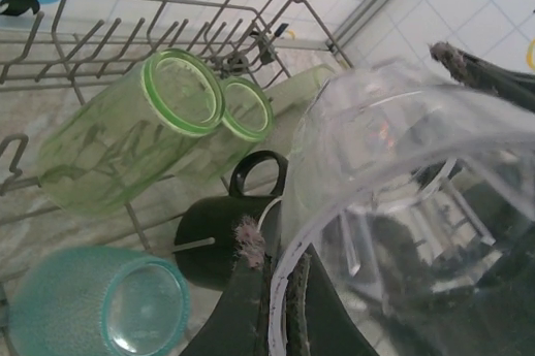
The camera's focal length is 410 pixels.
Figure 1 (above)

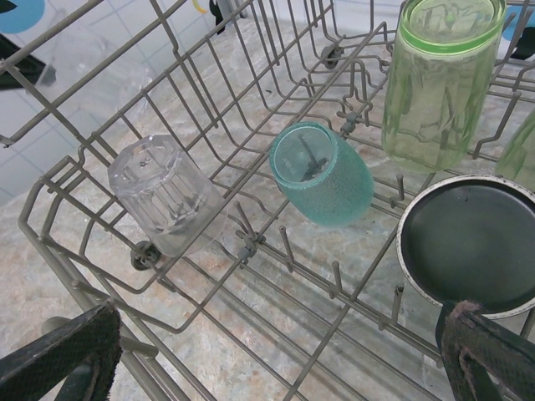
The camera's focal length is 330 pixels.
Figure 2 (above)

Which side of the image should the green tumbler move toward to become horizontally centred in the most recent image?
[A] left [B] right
A
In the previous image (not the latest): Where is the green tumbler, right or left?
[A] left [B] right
A
